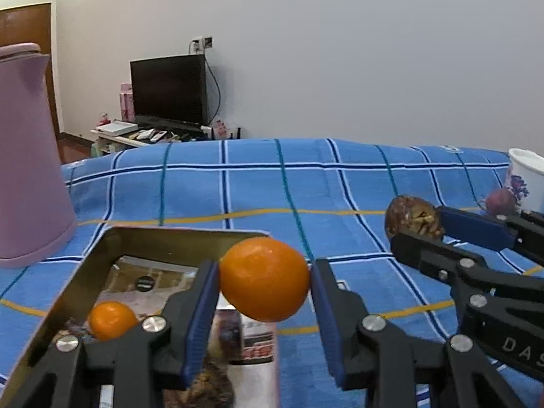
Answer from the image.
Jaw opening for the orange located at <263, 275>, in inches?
Close to 1.5in.

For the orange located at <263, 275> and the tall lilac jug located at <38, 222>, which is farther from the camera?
It would be the tall lilac jug.

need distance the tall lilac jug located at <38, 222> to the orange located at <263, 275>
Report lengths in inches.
roughly 10.8in

